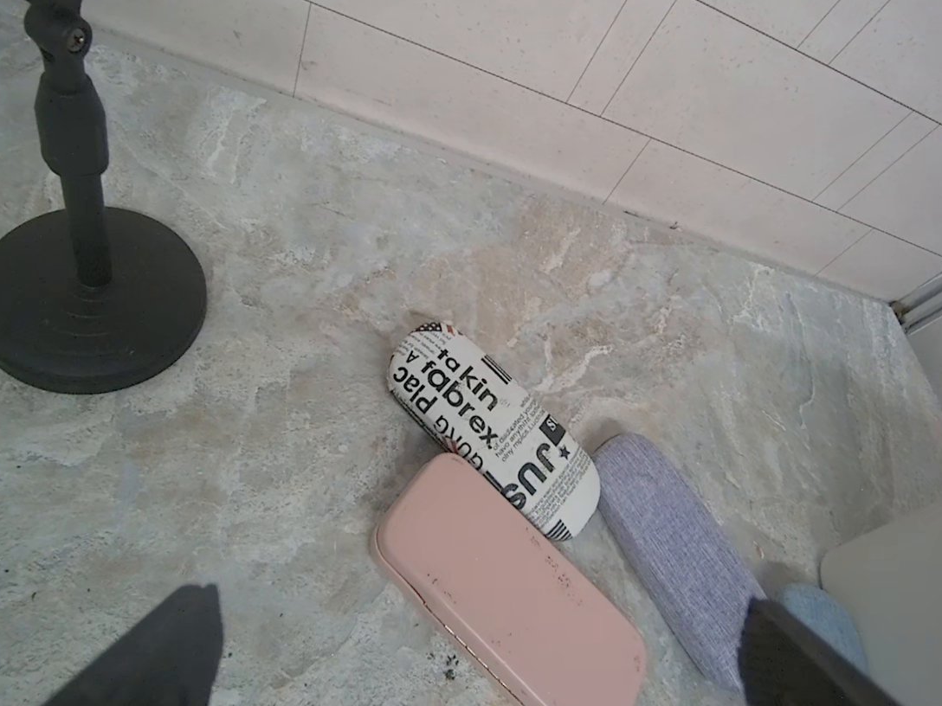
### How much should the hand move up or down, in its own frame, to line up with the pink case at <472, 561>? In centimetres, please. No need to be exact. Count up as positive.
-18

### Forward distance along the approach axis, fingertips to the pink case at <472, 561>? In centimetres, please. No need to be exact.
15

